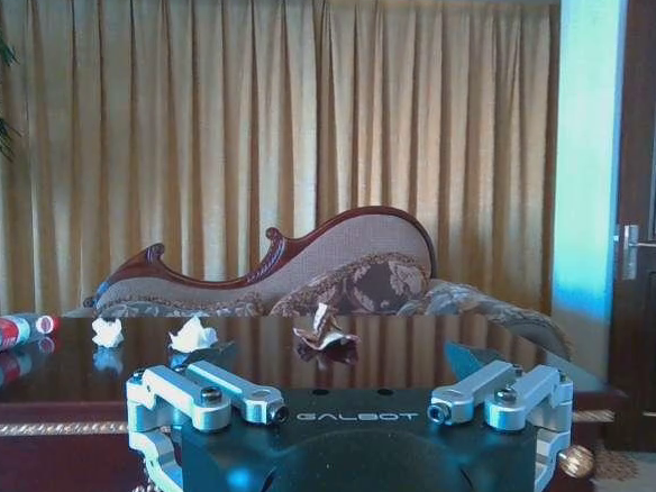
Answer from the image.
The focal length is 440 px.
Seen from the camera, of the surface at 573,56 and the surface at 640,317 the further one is the surface at 573,56.
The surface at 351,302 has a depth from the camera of 191 cm.
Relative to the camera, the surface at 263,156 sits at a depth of 266 cm.
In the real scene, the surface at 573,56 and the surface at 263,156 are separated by 175 cm, point to point.
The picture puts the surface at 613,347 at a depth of 195 cm.
